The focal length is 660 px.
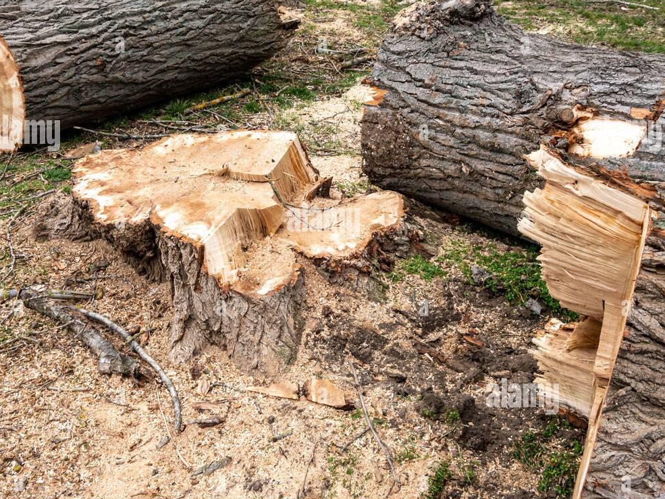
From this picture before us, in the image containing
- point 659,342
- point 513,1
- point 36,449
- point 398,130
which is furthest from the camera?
point 513,1

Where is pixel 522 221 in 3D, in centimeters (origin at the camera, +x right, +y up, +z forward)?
(77, 11, 267)

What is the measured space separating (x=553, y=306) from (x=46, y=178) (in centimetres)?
355

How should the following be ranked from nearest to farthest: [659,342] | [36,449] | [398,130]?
[659,342]
[36,449]
[398,130]

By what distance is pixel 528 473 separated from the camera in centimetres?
257

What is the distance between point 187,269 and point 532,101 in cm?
198

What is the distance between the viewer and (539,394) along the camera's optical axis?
2821mm

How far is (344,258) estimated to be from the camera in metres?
3.24

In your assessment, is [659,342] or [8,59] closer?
[659,342]

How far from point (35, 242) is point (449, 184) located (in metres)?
2.53

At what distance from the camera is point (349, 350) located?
3.09m

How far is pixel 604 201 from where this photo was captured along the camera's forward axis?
2.48 meters

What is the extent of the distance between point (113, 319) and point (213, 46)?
3.19 metres

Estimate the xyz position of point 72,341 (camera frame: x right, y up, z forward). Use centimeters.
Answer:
(-129, -46, 324)

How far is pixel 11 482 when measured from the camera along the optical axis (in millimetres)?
2537

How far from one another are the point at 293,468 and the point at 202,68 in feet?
13.5

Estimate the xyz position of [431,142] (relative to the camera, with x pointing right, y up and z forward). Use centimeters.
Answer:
(58, 63, 388)

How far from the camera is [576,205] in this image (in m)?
2.52

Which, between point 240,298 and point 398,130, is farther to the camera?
point 398,130

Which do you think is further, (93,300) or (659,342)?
(93,300)

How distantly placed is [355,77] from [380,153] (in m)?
2.48

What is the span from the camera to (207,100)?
5885 mm

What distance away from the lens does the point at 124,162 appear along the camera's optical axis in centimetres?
389
